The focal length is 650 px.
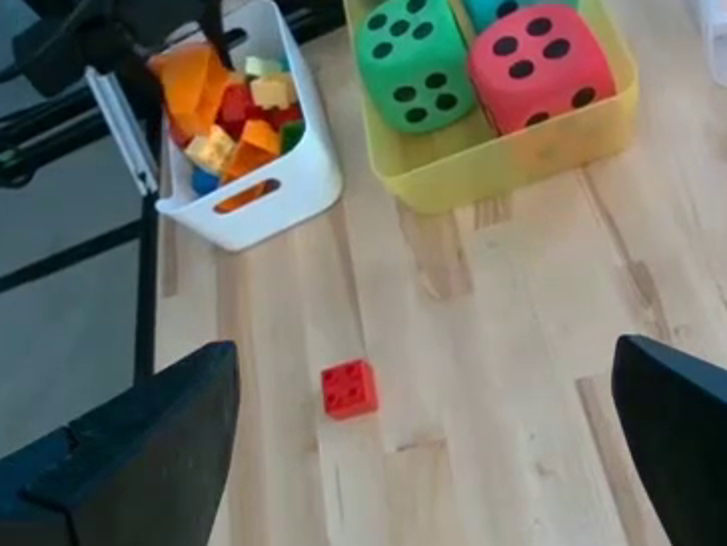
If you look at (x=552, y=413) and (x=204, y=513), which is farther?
(x=552, y=413)

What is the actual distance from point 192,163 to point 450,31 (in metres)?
0.25

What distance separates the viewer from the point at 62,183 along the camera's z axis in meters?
2.21

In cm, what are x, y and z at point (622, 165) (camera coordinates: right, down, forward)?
(18.2, -7.6, 45.3)

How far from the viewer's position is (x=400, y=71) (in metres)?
0.48

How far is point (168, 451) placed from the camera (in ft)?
0.26

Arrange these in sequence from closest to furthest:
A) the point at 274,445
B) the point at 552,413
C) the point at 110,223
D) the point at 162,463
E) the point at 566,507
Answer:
1. the point at 162,463
2. the point at 566,507
3. the point at 552,413
4. the point at 274,445
5. the point at 110,223

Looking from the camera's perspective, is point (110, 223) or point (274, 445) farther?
point (110, 223)

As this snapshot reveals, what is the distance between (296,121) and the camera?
0.55m

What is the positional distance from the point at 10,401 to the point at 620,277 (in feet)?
6.06

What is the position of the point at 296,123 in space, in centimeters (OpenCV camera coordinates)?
(-5.6, -12.5, 54.6)

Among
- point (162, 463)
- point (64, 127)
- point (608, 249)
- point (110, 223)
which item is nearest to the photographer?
point (162, 463)

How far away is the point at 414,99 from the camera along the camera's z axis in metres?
0.50

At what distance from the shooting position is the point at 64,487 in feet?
0.21

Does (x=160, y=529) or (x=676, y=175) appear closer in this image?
(x=160, y=529)

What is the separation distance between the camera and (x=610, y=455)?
1.227ft

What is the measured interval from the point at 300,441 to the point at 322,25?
40.5 cm

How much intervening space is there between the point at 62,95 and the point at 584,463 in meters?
0.69

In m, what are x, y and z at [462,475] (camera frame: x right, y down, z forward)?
(0.061, 0.125, 0.403)

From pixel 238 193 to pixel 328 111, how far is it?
0.15 metres

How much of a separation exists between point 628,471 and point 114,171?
2039mm

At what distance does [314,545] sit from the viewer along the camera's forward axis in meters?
0.42

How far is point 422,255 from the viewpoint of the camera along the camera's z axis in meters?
0.49
